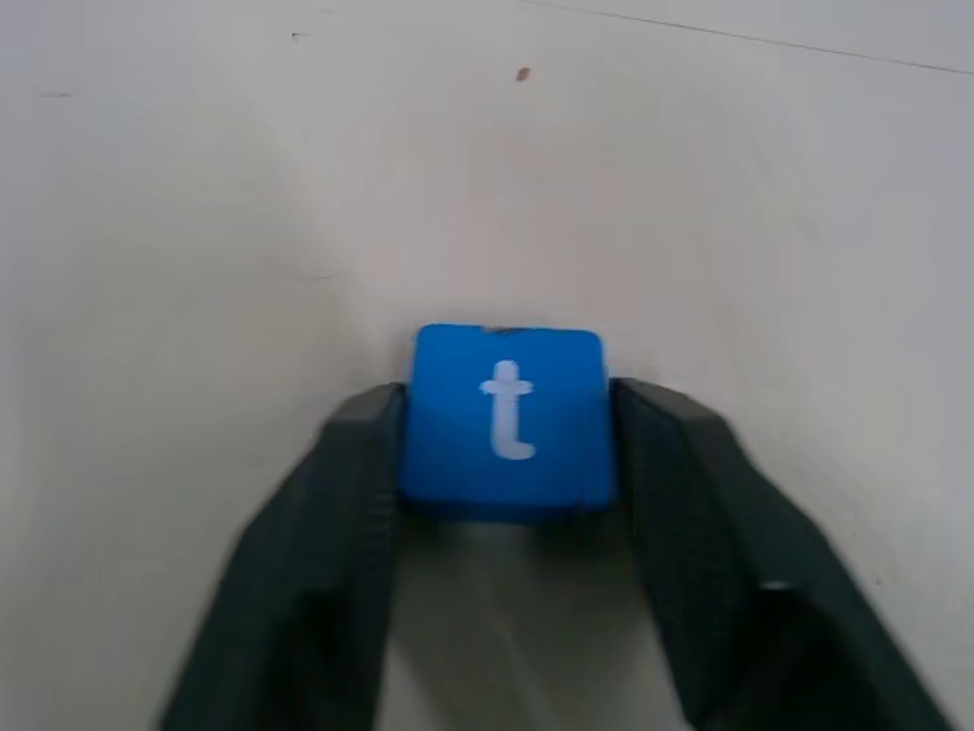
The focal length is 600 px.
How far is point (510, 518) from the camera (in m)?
0.09
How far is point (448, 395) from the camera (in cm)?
9.9
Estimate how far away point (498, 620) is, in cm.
9.0
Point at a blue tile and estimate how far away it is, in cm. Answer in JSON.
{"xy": [506, 416], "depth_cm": 9.6}
